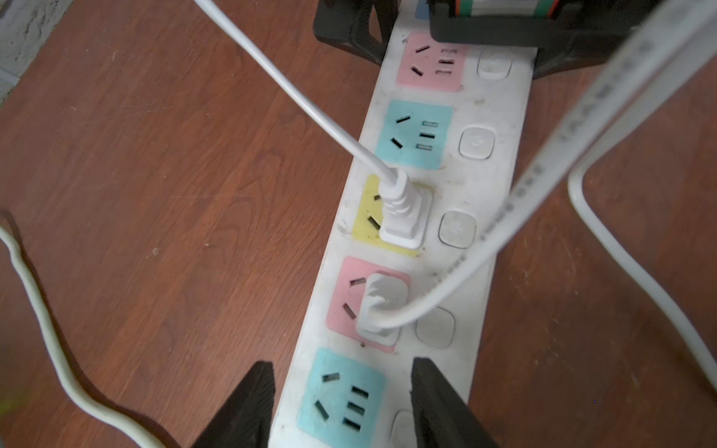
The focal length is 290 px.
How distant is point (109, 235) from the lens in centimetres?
21.9

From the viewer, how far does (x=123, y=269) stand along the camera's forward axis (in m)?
0.208

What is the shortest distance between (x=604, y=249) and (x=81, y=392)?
0.325 meters

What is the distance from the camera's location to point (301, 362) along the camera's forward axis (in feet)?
0.429

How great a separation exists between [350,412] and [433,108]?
13.6 cm

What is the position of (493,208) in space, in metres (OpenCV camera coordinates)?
(0.059, -0.006, 0.128)

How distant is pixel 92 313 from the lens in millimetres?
206

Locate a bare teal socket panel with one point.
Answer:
[342,406]

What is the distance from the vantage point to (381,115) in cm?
15.0

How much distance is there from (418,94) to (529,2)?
57 mm

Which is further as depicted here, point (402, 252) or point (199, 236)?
point (199, 236)

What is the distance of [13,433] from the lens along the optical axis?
19.6 cm

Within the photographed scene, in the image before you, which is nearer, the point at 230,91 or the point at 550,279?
the point at 550,279

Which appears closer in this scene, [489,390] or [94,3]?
[489,390]

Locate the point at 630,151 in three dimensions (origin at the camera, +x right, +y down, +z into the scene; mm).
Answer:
(137, -34, 148)

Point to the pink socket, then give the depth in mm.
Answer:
[344, 297], 133 mm

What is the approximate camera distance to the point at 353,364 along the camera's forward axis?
0.125 metres

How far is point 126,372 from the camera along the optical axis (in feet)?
0.616

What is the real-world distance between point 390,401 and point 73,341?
23.9 cm
